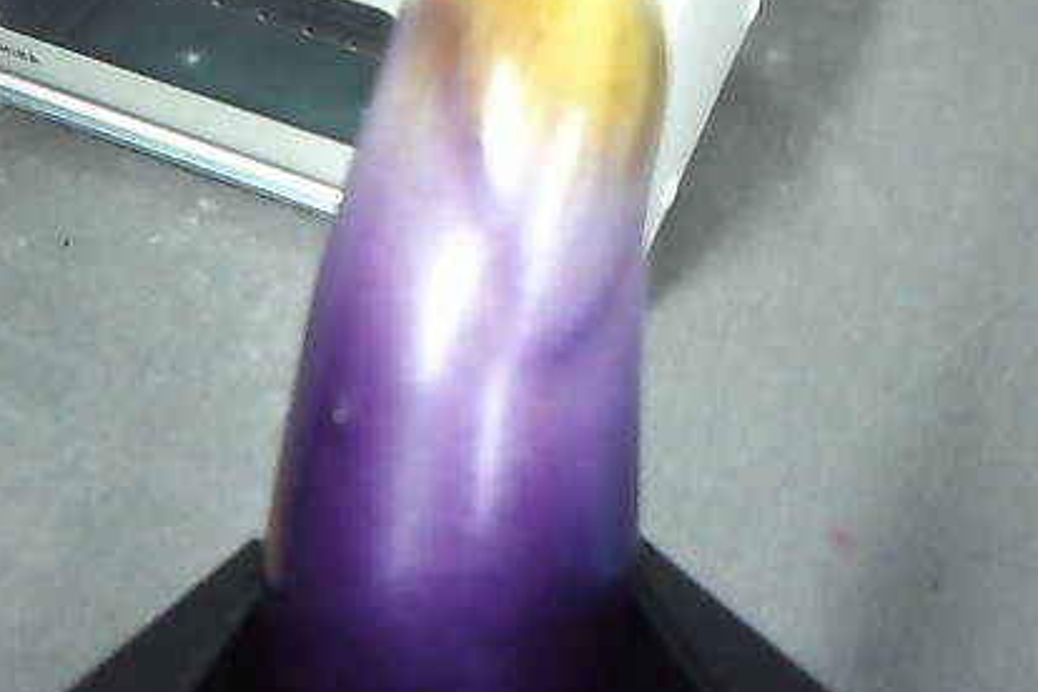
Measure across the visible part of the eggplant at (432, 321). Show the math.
Physical span ≈ 2.8 cm
Edges: (309, 314), (639, 335)
Apparent span = √((639 - 309)² + (335 - 314)²) = 331 px
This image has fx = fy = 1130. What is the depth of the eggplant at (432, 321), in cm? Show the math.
Distance = focal length · physical span / apparent span = 1130 · 2.8 / 331 = 9.6 cm
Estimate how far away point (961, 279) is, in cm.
52.0
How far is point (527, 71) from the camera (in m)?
0.091
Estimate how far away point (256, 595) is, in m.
0.106
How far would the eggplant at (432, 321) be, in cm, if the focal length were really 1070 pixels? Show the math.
Distance = focal length · physical span / apparent span = 1070 · 2.8 / 331 = 9.1 cm
